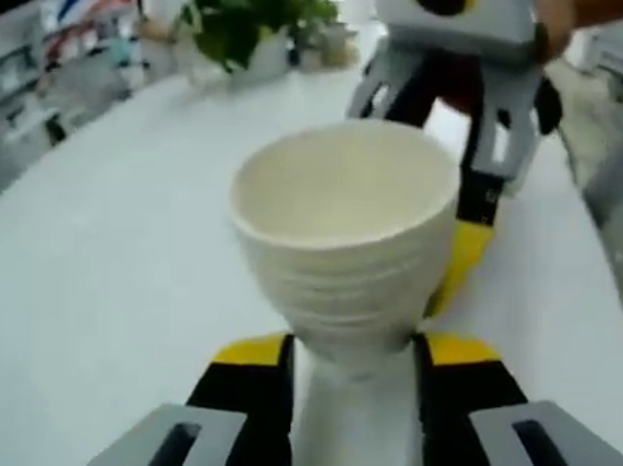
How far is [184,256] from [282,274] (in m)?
0.22

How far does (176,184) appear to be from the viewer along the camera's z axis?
1.231 ft

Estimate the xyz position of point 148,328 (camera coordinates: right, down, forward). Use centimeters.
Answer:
(-12.5, 7.5, 21.5)

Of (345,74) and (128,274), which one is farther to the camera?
(345,74)

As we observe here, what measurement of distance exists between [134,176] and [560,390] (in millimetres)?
530

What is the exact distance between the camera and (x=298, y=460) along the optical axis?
13.6 cm

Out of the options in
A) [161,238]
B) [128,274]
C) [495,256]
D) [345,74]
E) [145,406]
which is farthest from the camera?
[345,74]

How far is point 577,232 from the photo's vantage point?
0.20m

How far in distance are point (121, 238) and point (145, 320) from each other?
13.3 centimetres

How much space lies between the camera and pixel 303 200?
0.411 feet

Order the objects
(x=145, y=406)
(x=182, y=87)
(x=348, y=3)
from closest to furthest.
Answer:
(x=145, y=406) < (x=182, y=87) < (x=348, y=3)

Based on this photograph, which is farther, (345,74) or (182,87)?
(182,87)

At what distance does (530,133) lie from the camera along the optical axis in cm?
11.5

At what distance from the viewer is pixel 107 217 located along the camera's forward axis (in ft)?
1.15

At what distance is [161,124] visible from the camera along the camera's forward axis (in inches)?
23.71

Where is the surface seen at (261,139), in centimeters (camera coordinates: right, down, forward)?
(-7.2, -13.0, 43.3)

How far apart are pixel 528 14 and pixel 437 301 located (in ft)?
0.44

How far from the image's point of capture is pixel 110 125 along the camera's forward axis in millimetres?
729

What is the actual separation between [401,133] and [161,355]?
20.4 cm

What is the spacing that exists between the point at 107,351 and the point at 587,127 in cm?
288.2

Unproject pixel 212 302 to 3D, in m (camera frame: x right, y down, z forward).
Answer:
(-0.073, 0.052, 0.227)

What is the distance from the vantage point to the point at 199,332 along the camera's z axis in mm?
208

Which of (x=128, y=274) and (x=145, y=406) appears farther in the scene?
(x=128, y=274)
